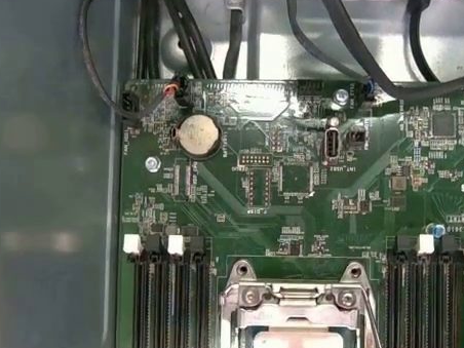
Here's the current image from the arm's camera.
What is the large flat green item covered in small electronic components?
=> It is a computer motherboard.
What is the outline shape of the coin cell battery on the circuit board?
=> Round
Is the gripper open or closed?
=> No gripper is visible
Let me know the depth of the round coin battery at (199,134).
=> 0.20 m.
